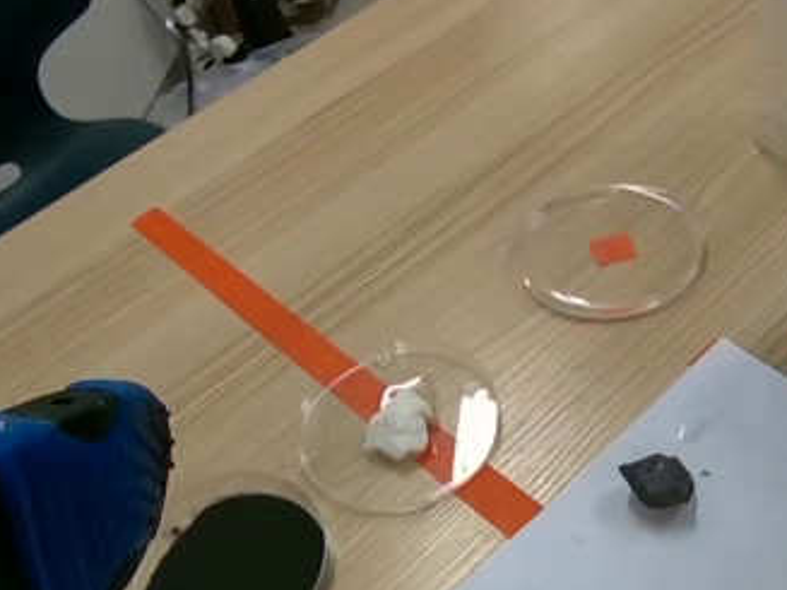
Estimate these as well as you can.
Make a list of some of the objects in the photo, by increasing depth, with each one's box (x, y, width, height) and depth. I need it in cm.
dark rock: [619, 455, 77, 56]; 36.3 cm
white cotton piece: [363, 390, 70, 70]; 40.6 cm
clear glass petri dish: [301, 342, 200, 173]; 42.7 cm
clear glass petri dish: [510, 183, 198, 137]; 46.9 cm
red plastic block: [590, 231, 48, 36]; 47.2 cm

